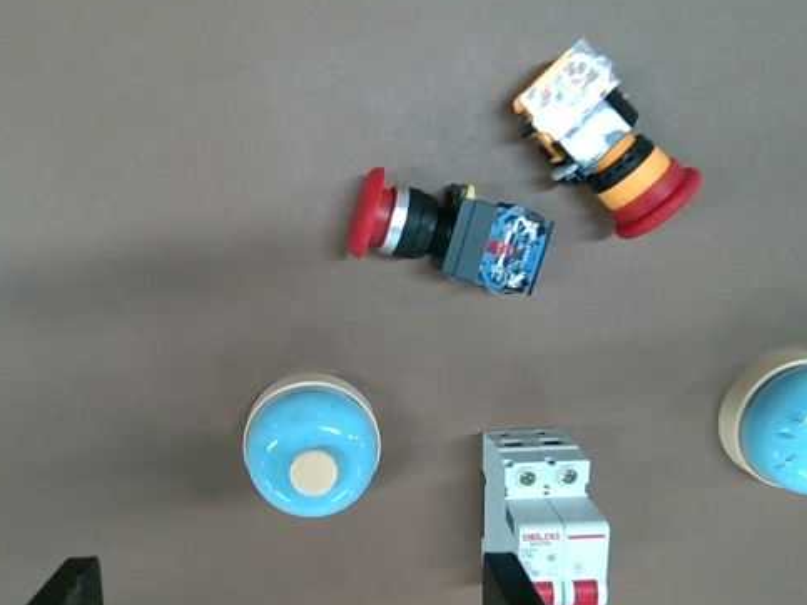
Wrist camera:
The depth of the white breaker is twenty-six centimetres.
